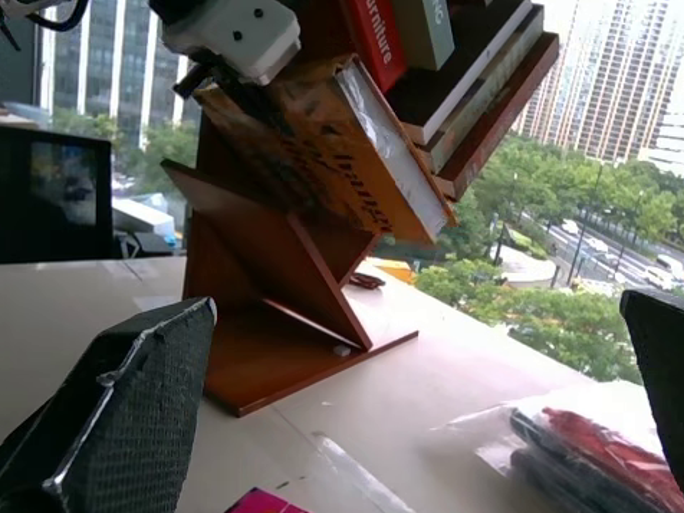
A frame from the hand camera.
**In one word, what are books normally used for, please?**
Reading

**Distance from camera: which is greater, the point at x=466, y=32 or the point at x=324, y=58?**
the point at x=466, y=32

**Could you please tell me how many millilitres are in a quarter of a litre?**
250 millilitres

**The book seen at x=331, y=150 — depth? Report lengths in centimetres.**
43.1 centimetres

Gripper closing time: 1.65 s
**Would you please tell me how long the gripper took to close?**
The gripper took 1.65 s to close.

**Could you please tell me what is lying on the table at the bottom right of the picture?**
It is a clear plastic bag with red and dark items inside.

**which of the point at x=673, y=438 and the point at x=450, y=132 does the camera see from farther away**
the point at x=450, y=132

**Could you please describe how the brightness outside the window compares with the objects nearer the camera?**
Brighter outside, darker nearby

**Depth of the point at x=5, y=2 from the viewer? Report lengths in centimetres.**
30.0 centimetres

